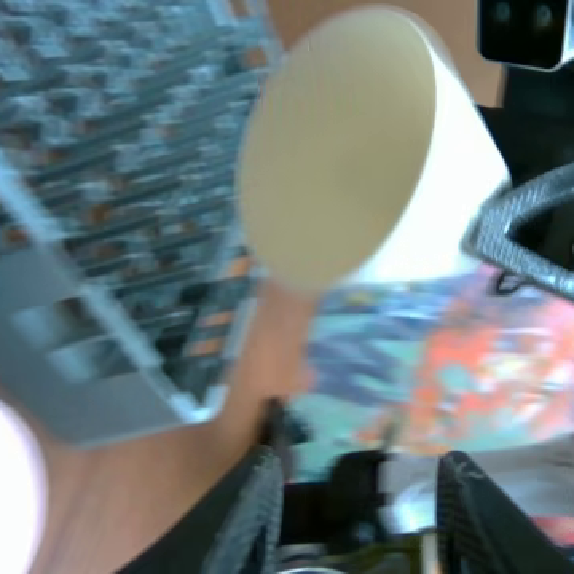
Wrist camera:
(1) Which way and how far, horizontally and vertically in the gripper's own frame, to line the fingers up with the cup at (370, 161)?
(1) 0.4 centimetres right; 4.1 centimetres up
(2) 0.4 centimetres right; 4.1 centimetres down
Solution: 1
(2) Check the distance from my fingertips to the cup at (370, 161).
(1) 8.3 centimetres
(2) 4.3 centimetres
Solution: 1
